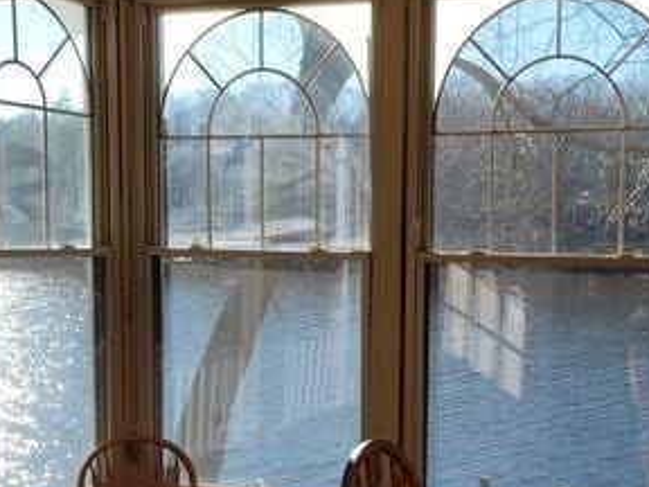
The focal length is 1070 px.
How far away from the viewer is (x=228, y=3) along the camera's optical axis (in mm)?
4002

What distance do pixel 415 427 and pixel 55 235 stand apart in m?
1.43

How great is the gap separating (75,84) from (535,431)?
6.69 feet

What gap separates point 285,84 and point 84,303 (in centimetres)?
108

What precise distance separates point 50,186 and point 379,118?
1172mm

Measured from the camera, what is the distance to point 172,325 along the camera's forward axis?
13.6ft

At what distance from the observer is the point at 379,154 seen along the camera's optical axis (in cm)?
372

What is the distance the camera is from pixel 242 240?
401 centimetres

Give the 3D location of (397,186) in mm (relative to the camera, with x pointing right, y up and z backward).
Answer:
(254, 195, -3689)

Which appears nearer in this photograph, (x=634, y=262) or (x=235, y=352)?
(x=634, y=262)

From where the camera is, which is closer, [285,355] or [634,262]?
[634,262]

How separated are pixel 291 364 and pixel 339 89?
1.00 metres

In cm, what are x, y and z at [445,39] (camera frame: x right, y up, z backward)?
(41, 69, -366)

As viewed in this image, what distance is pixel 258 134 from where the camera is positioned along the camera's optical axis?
3961 millimetres

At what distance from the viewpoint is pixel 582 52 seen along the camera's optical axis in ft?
11.2

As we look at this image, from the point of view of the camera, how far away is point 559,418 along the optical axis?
3.46 meters

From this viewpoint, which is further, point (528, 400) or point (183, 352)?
point (183, 352)

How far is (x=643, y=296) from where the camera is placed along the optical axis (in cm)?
333

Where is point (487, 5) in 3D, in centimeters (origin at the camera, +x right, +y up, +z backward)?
(55, 79, -359)

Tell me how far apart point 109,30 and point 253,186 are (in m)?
0.78

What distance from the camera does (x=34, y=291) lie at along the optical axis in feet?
12.4
